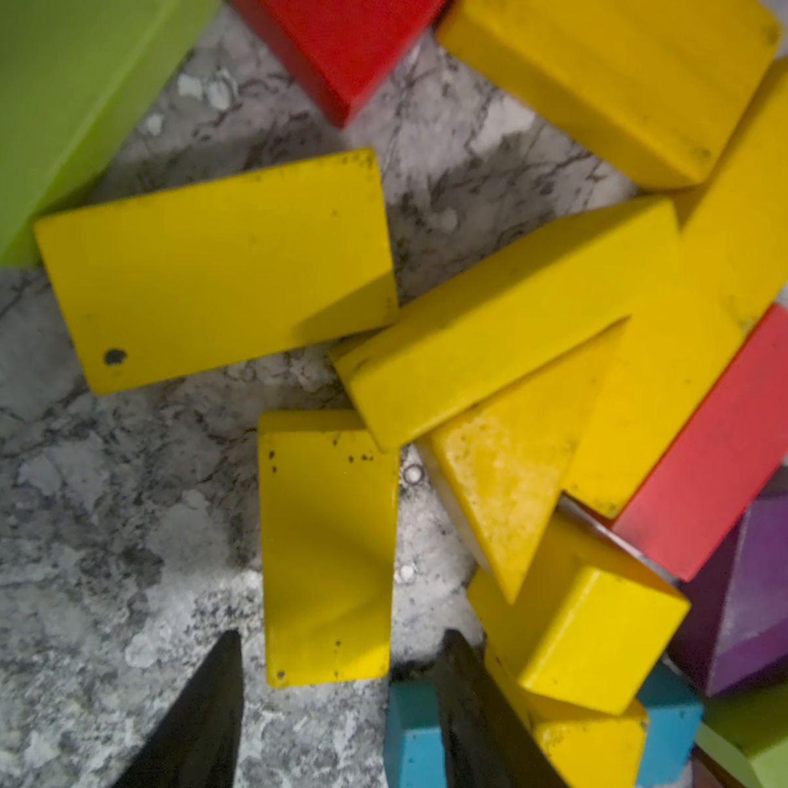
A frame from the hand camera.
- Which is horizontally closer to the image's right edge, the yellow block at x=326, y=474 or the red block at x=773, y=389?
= the red block
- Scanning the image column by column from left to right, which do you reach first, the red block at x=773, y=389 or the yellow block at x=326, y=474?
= the yellow block
